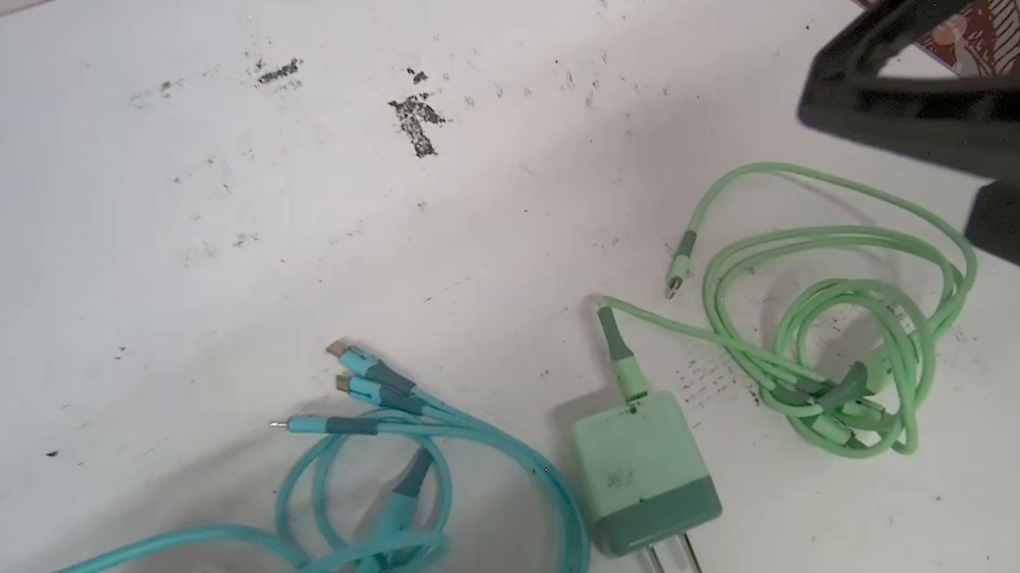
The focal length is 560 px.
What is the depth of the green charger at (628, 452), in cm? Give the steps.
Actual span: about 4.1 cm
Endpoints: (581, 474), (688, 427)
Apparent span = sqrt((688 - 581)^2 + (474 - 427)^2) = 117 px
Depth = focal length * actual span / apparent span = 560 * 4.1 / 117 = 19.6 cm
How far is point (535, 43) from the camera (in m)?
0.340
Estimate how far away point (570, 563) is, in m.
0.203
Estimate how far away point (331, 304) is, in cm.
25.5
